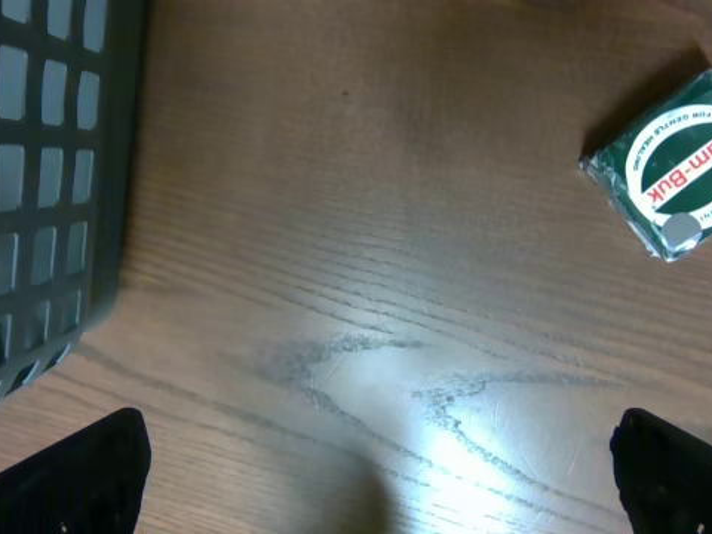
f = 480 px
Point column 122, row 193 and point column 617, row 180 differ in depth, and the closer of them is point column 617, row 180.
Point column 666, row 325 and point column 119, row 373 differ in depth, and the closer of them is point column 666, row 325.
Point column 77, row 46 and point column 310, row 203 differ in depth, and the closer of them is point column 77, row 46.
